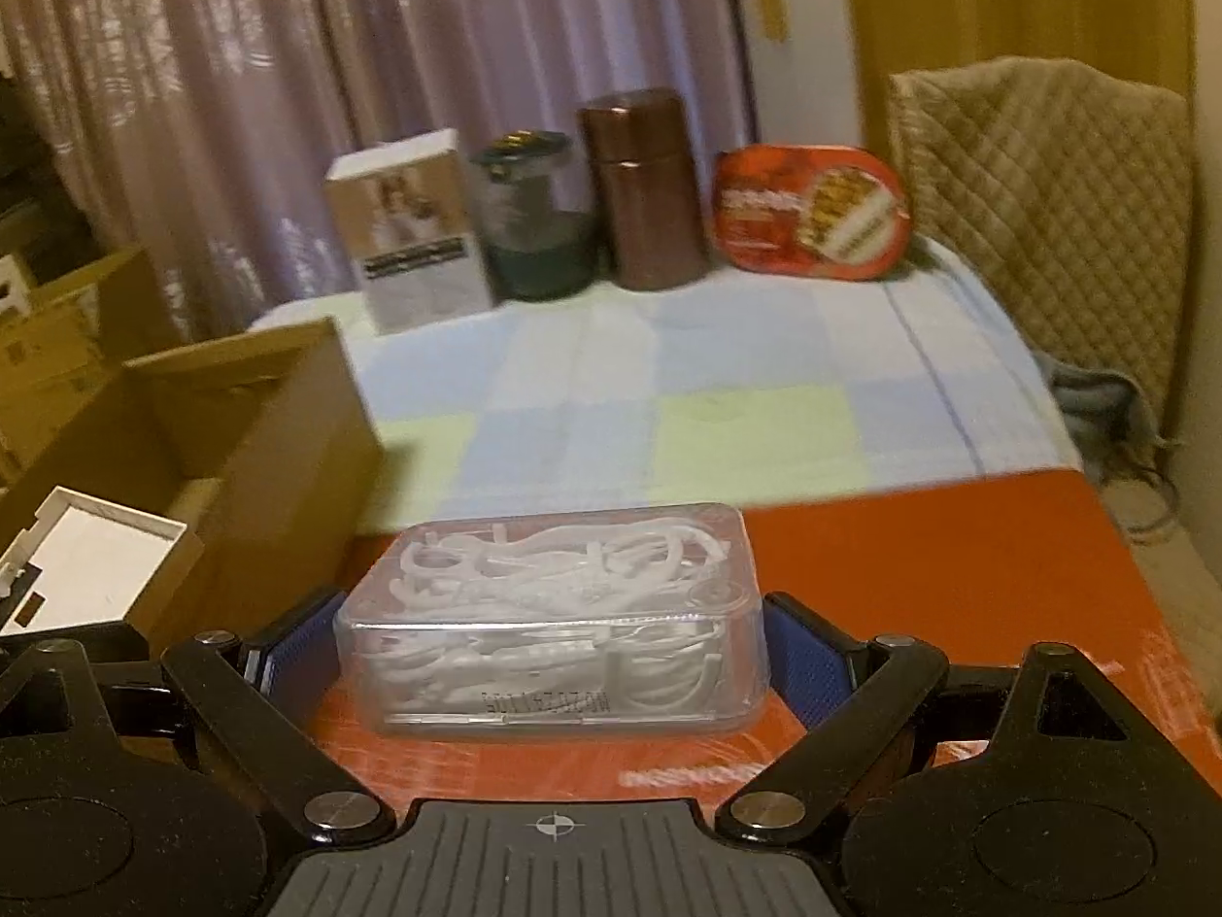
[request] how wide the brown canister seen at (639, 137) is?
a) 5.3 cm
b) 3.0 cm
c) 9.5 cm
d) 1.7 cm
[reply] c) 9.5 cm
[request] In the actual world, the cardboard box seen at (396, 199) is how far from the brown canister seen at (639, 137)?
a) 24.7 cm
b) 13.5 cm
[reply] a) 24.7 cm
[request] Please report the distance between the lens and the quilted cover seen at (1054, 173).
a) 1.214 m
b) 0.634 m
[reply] b) 0.634 m
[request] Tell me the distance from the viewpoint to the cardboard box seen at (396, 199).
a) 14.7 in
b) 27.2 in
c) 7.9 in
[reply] b) 27.2 in
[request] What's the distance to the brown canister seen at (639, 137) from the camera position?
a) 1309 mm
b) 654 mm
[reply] b) 654 mm
